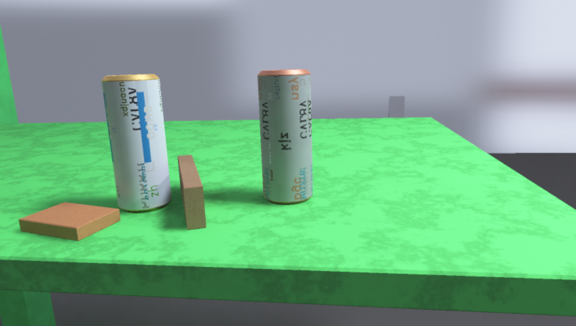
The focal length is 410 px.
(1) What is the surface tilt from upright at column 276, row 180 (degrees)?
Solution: approx. 0 degrees
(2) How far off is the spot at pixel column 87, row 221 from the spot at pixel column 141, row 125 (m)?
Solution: approx. 0.098 meters
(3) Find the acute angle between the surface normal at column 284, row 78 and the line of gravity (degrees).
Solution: approx. 89 degrees
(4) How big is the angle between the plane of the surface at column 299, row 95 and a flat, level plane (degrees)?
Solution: approx. 90 degrees
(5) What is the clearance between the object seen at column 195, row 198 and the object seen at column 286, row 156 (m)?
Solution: approx. 0.065 meters
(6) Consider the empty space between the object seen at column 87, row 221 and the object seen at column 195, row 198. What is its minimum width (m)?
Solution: approx. 0.059 meters
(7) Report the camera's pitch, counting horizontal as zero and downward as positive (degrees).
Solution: approx. 14 degrees
